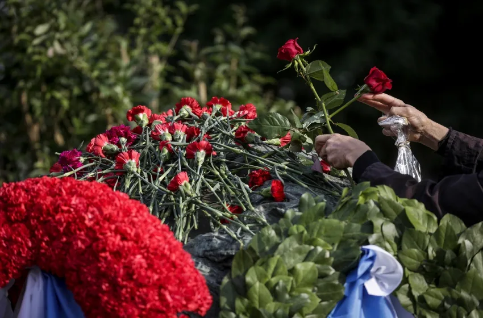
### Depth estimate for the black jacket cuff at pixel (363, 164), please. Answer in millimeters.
1930

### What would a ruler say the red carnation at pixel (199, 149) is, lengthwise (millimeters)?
59

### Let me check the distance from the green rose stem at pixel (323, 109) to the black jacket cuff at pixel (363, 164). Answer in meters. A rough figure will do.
0.21

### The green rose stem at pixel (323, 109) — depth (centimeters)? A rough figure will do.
207

